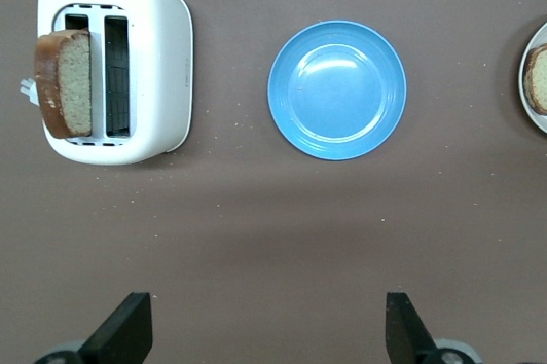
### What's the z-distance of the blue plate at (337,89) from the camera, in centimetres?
about 58.8 cm

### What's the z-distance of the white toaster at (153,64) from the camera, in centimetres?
about 43.1 cm

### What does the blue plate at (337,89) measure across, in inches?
about 7.9 in

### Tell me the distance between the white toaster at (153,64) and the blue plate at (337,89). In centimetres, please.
about 26.7 cm

